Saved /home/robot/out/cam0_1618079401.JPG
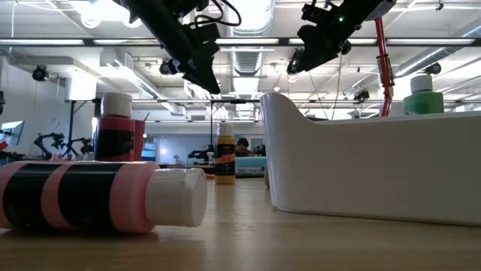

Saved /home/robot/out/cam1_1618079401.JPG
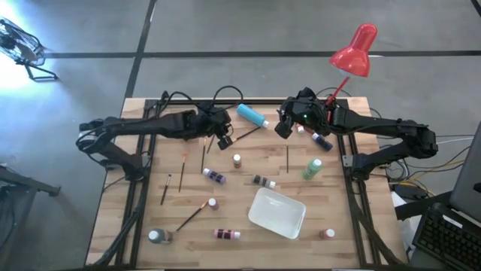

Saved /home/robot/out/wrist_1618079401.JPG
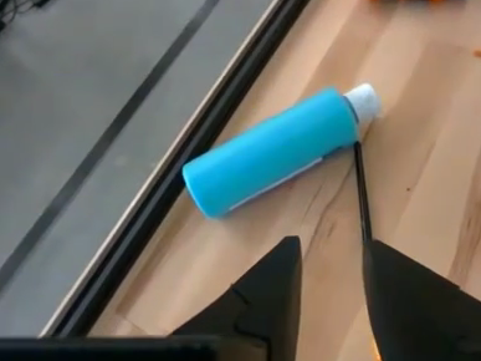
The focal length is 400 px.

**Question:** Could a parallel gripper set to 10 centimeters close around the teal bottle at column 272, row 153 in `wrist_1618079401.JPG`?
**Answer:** yep

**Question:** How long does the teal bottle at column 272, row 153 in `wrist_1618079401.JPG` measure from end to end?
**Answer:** 16.1 centimeters

